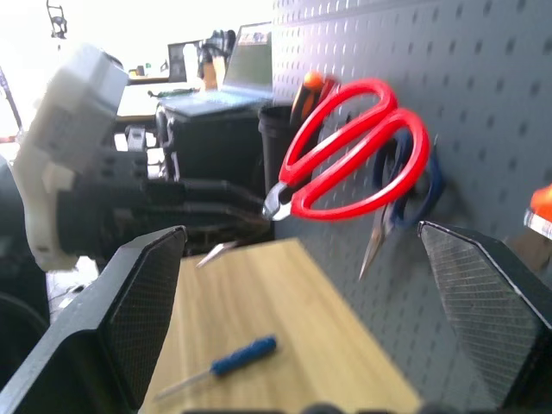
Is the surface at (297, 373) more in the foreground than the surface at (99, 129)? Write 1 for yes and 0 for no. 0
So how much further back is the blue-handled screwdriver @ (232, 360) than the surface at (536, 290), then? approximately 32.3 centimetres
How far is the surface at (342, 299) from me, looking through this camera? approximately 49.2 centimetres
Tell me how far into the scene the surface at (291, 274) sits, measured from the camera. approximately 55.6 centimetres
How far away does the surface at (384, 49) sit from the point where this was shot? approximately 32.0 centimetres
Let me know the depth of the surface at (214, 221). approximately 19.3 centimetres
